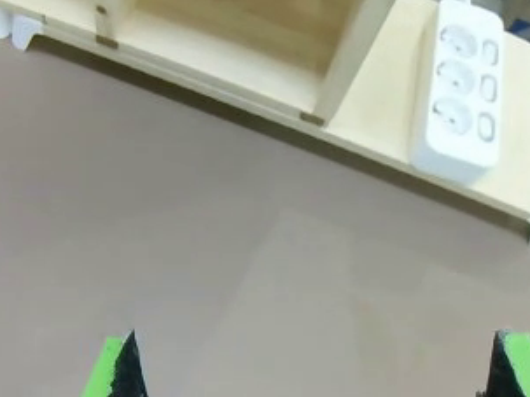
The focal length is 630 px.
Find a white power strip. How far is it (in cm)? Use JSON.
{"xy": [455, 126], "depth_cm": 52.5}
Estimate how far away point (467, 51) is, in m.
0.563
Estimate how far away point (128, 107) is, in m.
0.570
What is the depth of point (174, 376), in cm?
48.7
